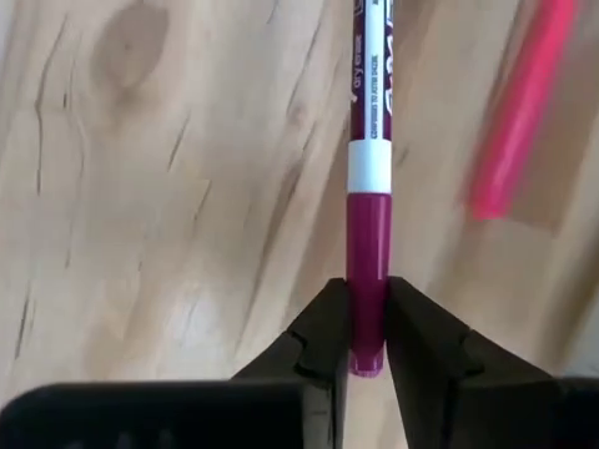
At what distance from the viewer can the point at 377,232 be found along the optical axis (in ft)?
0.317

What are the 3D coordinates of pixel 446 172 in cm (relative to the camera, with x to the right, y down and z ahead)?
(5.0, -1.8, 13.3)

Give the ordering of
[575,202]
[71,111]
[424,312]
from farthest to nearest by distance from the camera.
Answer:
[575,202], [71,111], [424,312]

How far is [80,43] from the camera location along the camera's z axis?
0.116 metres

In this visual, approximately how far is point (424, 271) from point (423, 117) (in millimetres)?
51

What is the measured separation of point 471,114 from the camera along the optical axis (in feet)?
0.433

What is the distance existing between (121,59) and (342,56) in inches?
2.54

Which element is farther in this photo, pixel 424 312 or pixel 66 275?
pixel 66 275

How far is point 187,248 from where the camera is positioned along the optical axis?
12.4cm

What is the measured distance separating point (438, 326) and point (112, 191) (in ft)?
0.318

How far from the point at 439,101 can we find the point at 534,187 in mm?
47

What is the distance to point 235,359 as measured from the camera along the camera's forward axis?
129 mm

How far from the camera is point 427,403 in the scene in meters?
0.068

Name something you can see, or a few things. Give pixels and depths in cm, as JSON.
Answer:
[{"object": "magenta-capped marker", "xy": [370, 187], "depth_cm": 9.7}, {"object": "pink marker", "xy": [523, 112], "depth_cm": 12.8}]

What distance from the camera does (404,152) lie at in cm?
13.0

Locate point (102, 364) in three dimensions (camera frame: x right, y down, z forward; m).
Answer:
(-0.058, 0.042, 0.124)

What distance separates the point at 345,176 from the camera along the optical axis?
12.8 centimetres

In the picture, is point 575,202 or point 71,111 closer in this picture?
point 71,111
